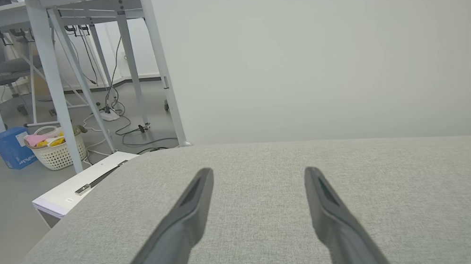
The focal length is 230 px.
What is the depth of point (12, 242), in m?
0.84
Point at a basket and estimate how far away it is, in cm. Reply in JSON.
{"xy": [52, 156], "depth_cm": 119.7}
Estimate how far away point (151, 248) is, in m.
0.07
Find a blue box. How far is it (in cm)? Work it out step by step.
Pixel: (19, 157)
Edges: (7, 130), (23, 167)
Size in pixels = √((23 − 7)² + (167 − 130)²) = 40 px
Physical size ≈ 22.7 cm
Depth = focal length × physical size ÷ size in pixels = 230 × 22.7 ÷ 40 = 130.5 cm
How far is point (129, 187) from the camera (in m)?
0.38
